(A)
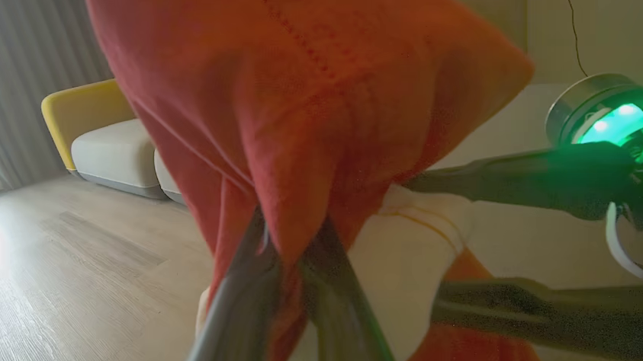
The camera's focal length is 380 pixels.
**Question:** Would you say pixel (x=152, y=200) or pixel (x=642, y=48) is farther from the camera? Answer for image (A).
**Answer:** Pixel (x=152, y=200).

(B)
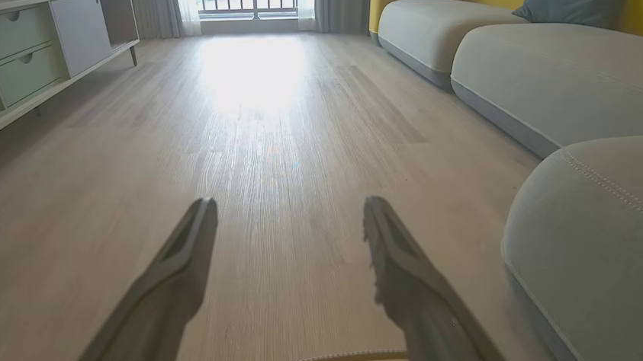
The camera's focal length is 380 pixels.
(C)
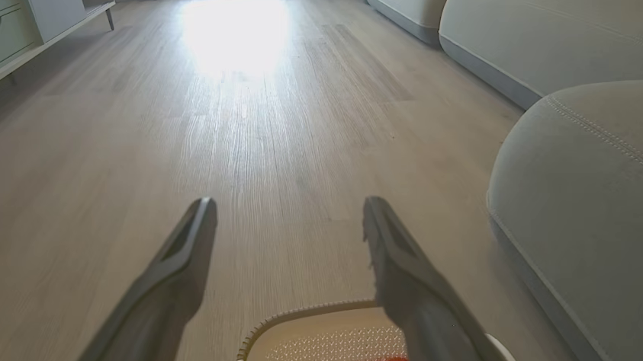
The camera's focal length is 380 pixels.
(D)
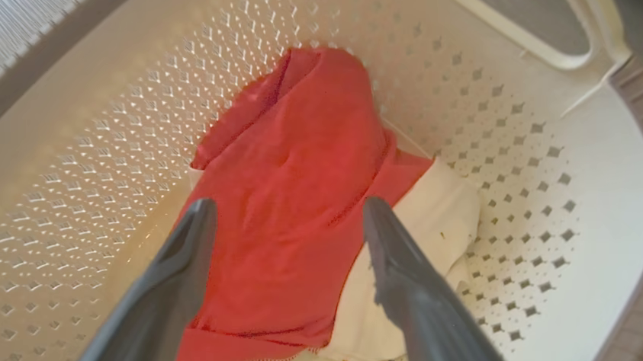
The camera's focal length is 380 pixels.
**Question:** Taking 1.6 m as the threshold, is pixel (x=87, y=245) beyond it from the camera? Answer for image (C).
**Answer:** No.

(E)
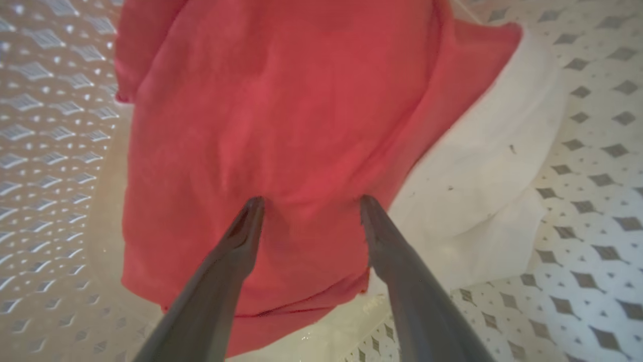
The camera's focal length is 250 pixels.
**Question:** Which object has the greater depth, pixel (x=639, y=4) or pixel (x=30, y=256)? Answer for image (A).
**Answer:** Pixel (x=30, y=256).

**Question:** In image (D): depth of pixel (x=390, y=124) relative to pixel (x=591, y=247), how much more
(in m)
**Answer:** 0.1 m.

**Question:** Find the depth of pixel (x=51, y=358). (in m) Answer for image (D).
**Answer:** 0.2 m.

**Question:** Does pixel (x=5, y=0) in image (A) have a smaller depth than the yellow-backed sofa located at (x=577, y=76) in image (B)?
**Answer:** No.

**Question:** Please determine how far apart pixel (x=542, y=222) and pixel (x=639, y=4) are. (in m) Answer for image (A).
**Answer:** 1.2 m.

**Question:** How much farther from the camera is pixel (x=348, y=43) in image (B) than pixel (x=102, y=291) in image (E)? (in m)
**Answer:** 2.9 m.

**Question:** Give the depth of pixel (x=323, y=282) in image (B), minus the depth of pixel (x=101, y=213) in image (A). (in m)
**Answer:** -1.2 m.

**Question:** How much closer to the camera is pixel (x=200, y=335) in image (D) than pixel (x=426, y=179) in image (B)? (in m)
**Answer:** 0.9 m.

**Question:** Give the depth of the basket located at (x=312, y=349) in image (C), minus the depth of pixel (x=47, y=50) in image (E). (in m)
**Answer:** 0.4 m.

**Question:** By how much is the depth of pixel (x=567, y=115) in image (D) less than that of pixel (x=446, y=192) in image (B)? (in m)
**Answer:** 1.0 m.

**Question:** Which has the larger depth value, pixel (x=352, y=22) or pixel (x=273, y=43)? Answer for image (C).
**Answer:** Pixel (x=352, y=22).

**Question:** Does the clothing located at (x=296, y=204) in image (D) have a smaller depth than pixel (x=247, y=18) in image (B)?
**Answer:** Yes.

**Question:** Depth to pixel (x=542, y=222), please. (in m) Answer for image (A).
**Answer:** 0.5 m.

